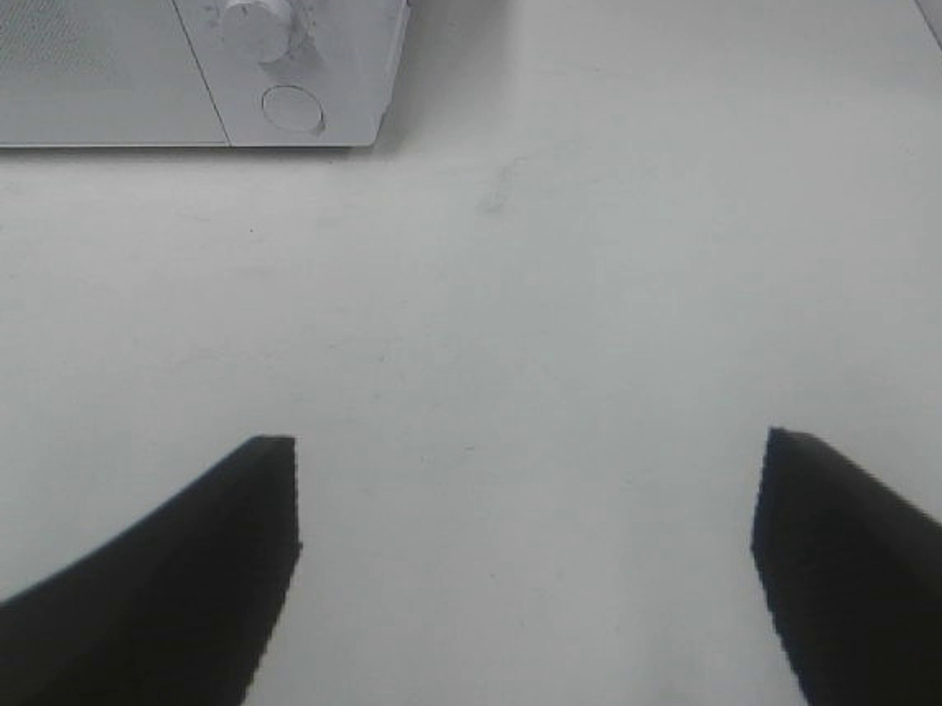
Q: Operator question: how far should I jog the arm left/right and up/down to center on the microwave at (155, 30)? Answer in a sentence.
A: You'd go 20.0 centimetres to the left and 3.7 centimetres up.
Q: Operator question: how far should I jog the arm left/right and up/down to center on the white dial at (257, 22)? Answer in a sentence.
A: You'd go 13.5 centimetres to the left and 4.3 centimetres up.
Q: What advance is still needed to bring the fingertips level with the round release button? Tell me briefly.
A: Looks like 40.6 centimetres.
Q: Sideways distance, fingertips to the round release button? Tell me briefly.
A: 13.5 centimetres to the left.
Q: Find the distance between the white dial at (257, 22) and the camera. Tell me briefly.
A: Depth: 43.7 centimetres.
